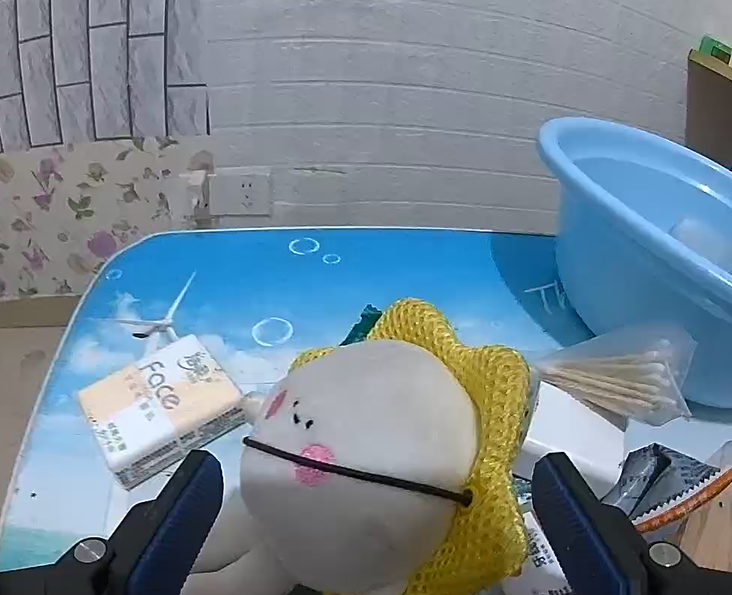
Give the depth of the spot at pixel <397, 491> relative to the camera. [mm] ~104 mm
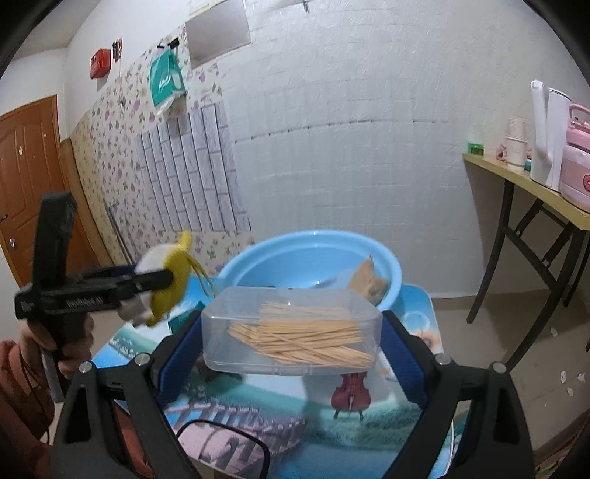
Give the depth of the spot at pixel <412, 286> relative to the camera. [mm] ~368 mm
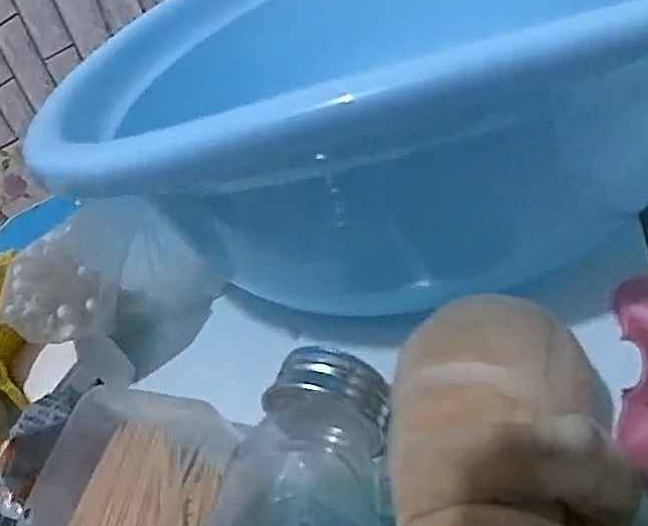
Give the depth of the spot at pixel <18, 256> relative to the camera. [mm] ~190 mm
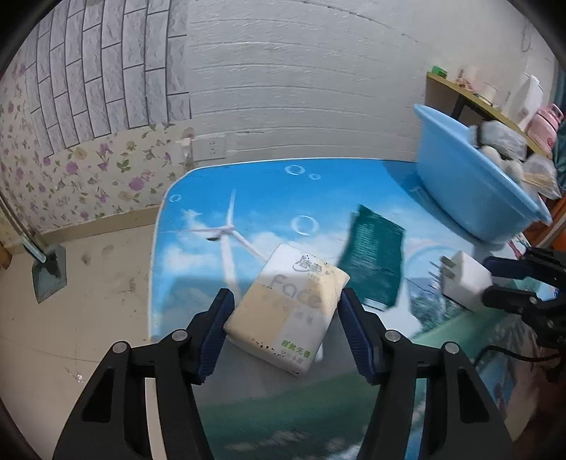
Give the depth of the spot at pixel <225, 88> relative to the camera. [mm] ~526 mm
